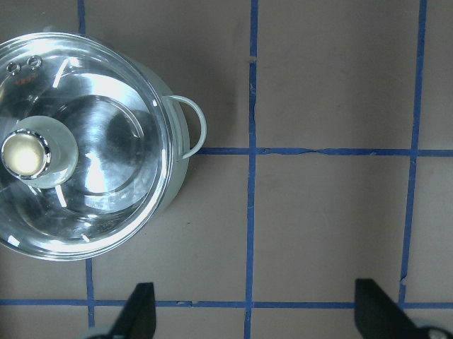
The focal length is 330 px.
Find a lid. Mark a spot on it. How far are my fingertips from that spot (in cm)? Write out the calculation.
Where the fingertips would meet: pixel (252, 290), depth ≈ 16.0 cm
Lid: pixel (107, 140), depth ≈ 42.5 cm
Forward = object depth - fingertip depth = 42.5 - 16.0 = 26.5 cm
Right of the fingertips ≈ -17.1 cm
Down from the fingertips ≈ -9.5 cm
Straight-line distance = √(forward² + right² + down²) = √(26.5² + (-17.1)² + (-9.5)²) = 32.9 cm
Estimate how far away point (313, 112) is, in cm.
46.9
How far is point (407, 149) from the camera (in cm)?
47.5
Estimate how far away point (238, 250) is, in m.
0.493
